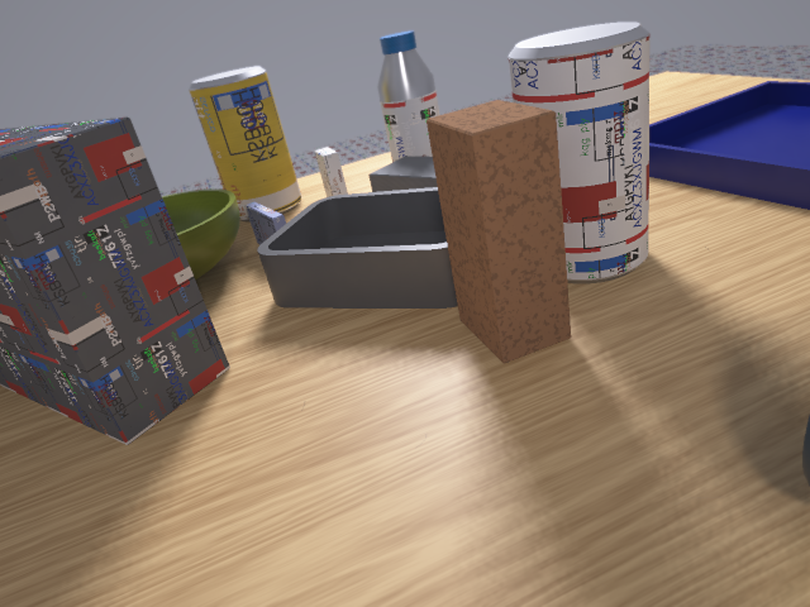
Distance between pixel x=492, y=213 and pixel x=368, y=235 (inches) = 7.9
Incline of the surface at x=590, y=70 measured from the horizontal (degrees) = 90
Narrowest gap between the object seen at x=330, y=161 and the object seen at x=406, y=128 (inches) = 2.3
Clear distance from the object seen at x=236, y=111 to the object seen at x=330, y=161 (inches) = 1.3
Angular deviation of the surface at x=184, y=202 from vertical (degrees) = 5
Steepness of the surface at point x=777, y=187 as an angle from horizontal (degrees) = 90
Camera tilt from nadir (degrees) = 62
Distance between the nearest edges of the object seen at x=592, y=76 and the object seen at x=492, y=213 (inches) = 0.9
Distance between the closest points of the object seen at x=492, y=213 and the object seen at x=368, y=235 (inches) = 0.6
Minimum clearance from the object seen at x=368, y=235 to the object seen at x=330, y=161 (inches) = 2.7
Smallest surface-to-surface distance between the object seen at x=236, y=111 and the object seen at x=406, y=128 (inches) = 3.6
